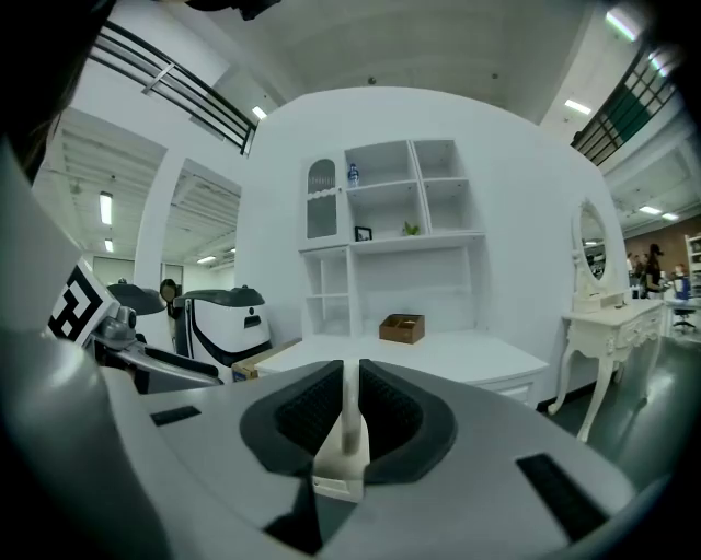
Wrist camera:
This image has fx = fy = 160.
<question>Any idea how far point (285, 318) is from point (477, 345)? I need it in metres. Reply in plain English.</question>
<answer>Measured point to point, point (285, 318) and point (477, 345) are 1.305 metres apart.</answer>
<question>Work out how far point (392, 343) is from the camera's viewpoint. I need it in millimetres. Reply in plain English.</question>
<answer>From the viewpoint of this photo, point (392, 343) is 748 millimetres away.</answer>
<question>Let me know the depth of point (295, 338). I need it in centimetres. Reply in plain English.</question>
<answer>Along the camera's viewing axis, point (295, 338) is 125.8 centimetres out.</answer>
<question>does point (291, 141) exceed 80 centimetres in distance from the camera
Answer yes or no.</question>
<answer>yes</answer>
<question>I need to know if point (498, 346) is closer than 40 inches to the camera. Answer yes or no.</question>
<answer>yes</answer>
